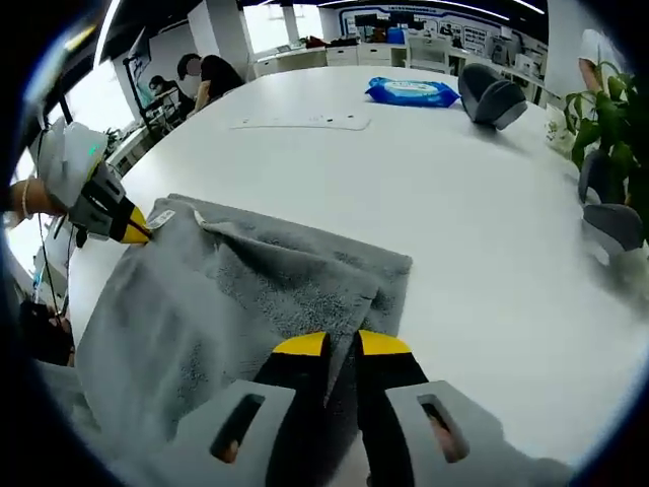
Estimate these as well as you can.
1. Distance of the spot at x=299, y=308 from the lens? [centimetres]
Somewhere near 12.6 cm.
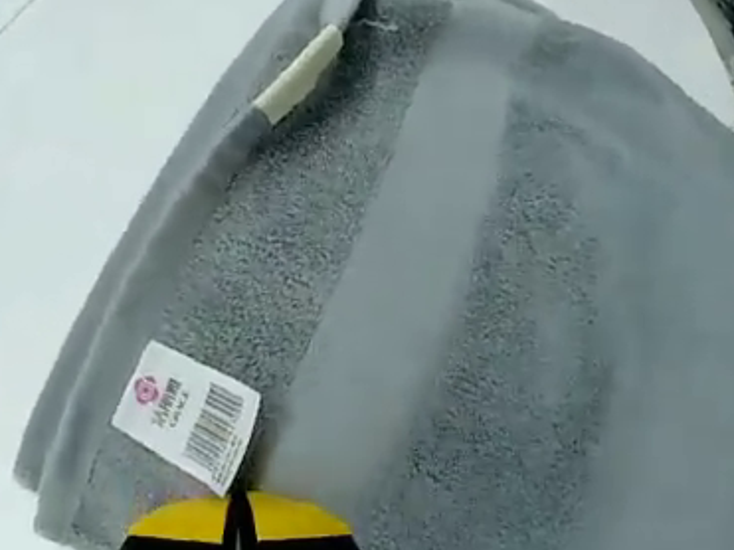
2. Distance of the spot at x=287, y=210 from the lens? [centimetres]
Somewhere near 13.3 cm.
